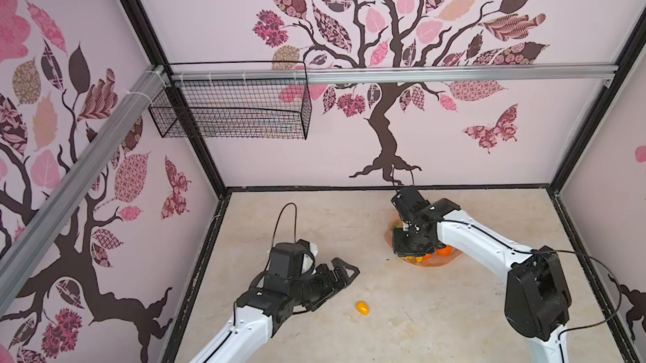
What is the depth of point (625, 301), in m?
0.95
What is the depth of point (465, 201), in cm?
118.6
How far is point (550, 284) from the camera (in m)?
0.58
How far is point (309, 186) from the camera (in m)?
1.27
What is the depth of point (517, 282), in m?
0.53
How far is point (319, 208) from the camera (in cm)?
118.0
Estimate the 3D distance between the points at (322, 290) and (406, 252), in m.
0.23
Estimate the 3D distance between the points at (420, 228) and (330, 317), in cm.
39.9
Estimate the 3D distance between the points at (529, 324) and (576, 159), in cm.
81.6
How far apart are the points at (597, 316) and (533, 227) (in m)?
0.31
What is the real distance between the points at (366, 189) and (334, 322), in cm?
50.4
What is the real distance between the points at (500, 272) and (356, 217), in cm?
64.2
